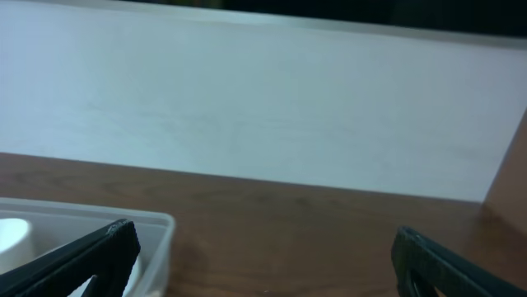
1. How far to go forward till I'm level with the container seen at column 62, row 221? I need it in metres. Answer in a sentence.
The along-axis distance from the fingertips to the container seen at column 62, row 221 works out to 0.185 metres.
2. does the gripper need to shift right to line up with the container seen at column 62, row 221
no
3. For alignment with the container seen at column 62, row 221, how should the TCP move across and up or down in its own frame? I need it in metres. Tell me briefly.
Go 0.245 metres to the left and 0.147 metres down.
